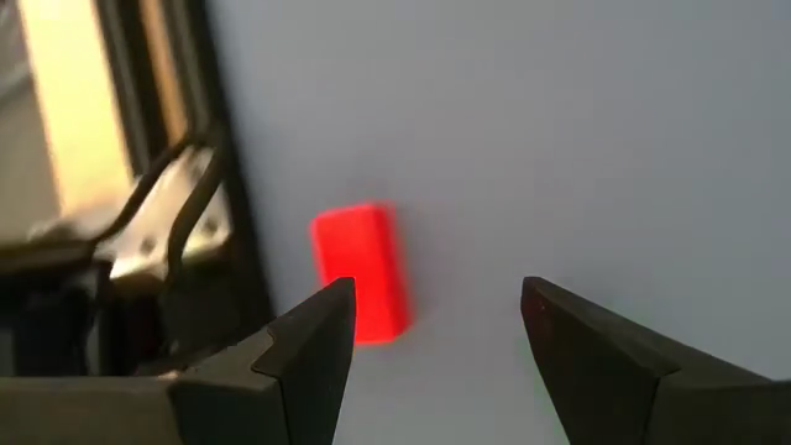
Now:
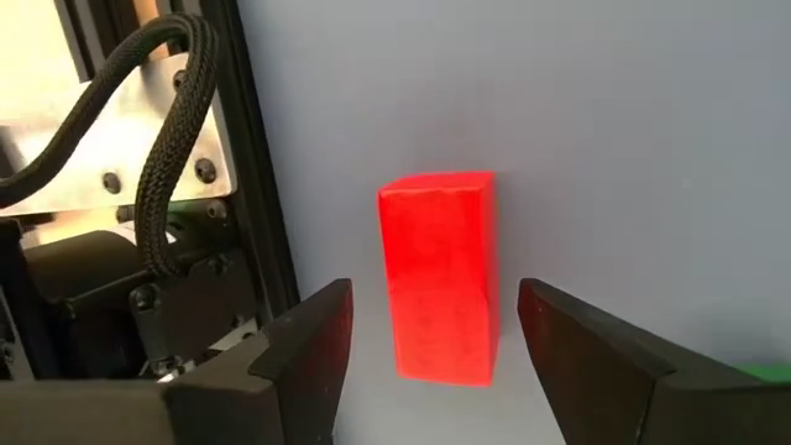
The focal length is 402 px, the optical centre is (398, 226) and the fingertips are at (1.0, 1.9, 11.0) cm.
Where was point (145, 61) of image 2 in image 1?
[178, 158]
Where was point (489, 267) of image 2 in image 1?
[389, 267]
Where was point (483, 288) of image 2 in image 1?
[386, 281]
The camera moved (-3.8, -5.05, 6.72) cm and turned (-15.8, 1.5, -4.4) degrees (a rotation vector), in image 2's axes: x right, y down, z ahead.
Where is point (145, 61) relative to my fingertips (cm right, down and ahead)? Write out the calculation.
Same point in image 1: (178, 158)
Lens distortion: small
With the camera's turn undone = (178, 158) rotated by (15.8, -1.5, 4.4) degrees = (152, 13)
Shift in y = 13 - 61 = -48 px
Pixels from centre = 13 - 226 = -213 px
Depth = (focal length * move down - pixels from centre * move ahead) / shift = (402 * (-5.05) - (-213) * 6.72) / (-48) = (-2030.1 - (-1431.36)) / (-48) = -598.74 / (-48) = 12.5 cm
Right of the camera ≈ -8.0 cm
Down from the camera ≈ -5.2 cm
From the fingertips = (right, down, depth) - fingertips = (-8.0, -5.2, 12.5) - (1.0, 1.9, 11.0) = (-9.0, -7.1, 1.5) cm
Between the fingers? no
